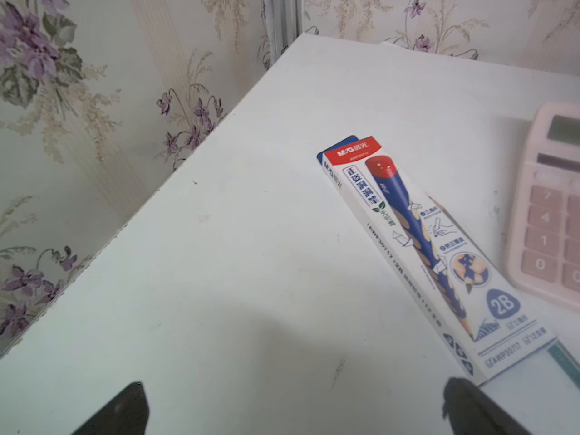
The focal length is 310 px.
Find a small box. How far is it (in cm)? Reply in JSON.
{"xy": [469, 303], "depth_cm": 17.5}
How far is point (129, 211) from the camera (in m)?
0.318
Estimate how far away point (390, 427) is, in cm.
15.5
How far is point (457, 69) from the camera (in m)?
0.352
